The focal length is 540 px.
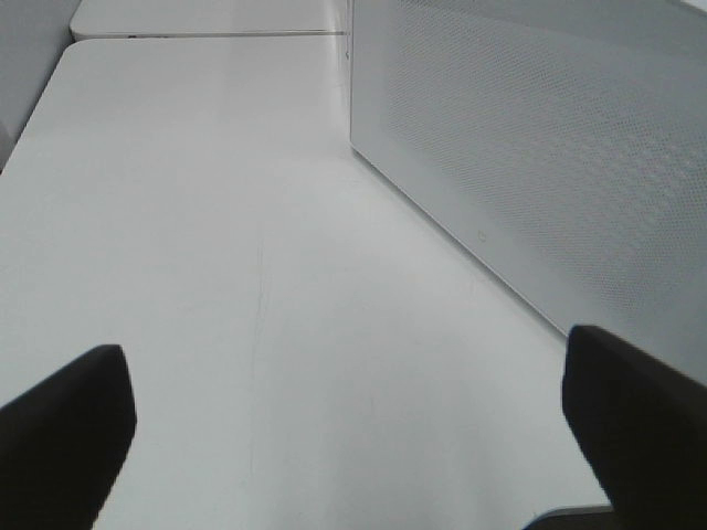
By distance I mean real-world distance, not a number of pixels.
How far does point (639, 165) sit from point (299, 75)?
440 millimetres

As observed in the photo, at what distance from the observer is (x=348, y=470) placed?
35.7cm

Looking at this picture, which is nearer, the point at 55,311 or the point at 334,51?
the point at 55,311

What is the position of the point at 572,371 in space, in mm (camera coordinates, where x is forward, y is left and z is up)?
(118, -47, -28)

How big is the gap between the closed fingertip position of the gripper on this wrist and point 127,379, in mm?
49

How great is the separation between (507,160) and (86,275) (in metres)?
0.350

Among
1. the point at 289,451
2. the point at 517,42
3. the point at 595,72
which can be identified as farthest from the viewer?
the point at 289,451

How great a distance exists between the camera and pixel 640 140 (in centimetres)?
29.8

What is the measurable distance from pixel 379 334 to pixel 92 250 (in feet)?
0.854

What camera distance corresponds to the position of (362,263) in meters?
0.468

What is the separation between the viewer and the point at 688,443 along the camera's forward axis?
0.270ft

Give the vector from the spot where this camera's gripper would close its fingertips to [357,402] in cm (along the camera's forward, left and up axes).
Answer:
(26.6, -0.4, -8.3)

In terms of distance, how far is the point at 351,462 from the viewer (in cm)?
36.0

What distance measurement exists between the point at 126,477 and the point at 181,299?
13.8 cm

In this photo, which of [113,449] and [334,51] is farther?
[334,51]

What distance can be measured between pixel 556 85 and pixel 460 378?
0.690 ft

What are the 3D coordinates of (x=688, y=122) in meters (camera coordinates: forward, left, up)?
(0.272, -0.167, 0.059)

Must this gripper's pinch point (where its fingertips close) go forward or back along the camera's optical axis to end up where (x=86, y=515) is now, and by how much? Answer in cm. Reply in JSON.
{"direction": "back", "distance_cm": 1.9}

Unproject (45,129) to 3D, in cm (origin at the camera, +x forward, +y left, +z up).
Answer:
(58.3, 32.3, 11.8)

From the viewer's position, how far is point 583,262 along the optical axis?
0.365 meters

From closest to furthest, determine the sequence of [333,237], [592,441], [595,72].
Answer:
1. [592,441]
2. [595,72]
3. [333,237]

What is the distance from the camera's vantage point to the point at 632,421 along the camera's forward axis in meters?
0.097

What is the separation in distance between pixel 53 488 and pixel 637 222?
0.318m

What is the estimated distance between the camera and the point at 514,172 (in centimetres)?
38.4

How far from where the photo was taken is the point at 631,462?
9.8 cm

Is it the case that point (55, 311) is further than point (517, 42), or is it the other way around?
point (55, 311)

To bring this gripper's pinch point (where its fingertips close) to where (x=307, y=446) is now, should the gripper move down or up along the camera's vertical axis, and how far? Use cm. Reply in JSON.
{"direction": "down", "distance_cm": 10.6}
